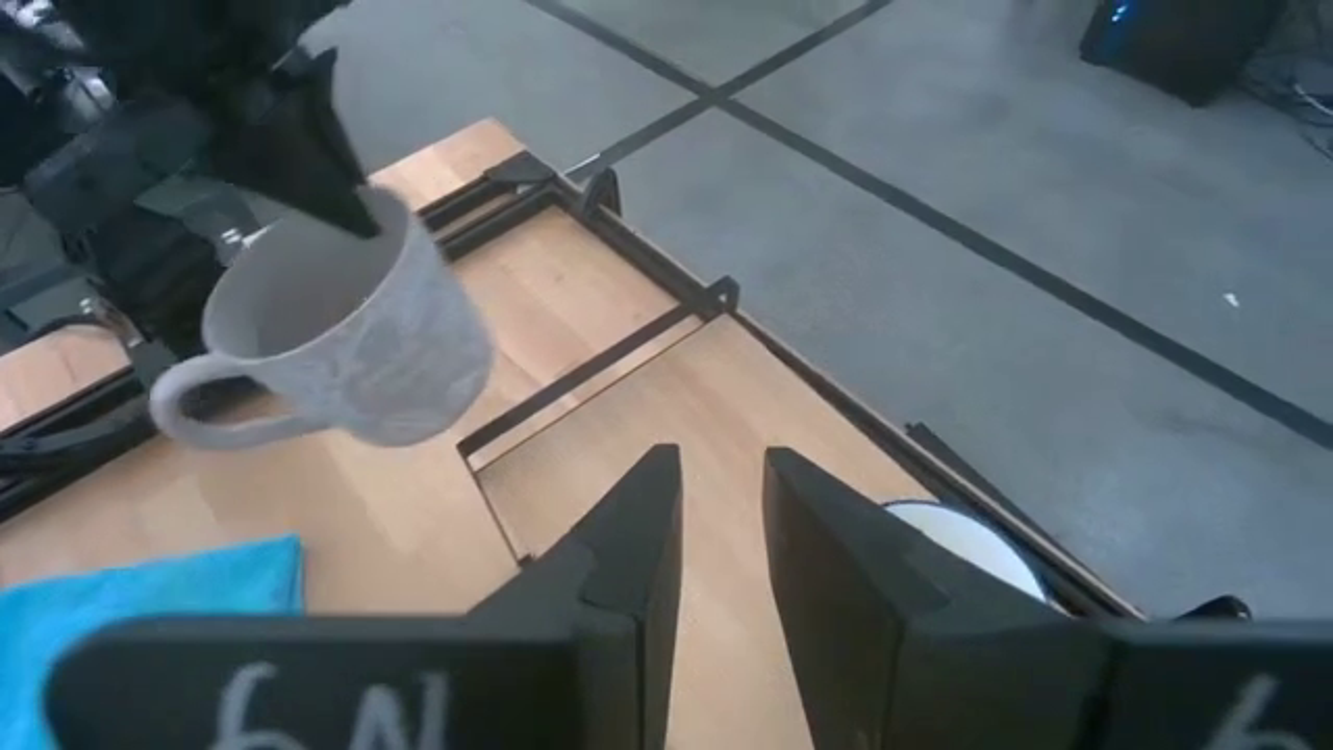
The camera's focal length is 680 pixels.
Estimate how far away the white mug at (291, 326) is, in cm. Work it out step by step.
Actual size ≈ 10.5 cm
Endpoints: (244, 251), (362, 440)
Size in pixels = √((362 − 244)² + (440 − 251)²) = 223 px
Depth = focal length × actual size ÷ size in pixels = 680 × 10.5 ÷ 223 = 32.0 cm
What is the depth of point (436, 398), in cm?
33.1
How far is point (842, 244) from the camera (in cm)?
191.3
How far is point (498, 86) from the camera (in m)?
2.510
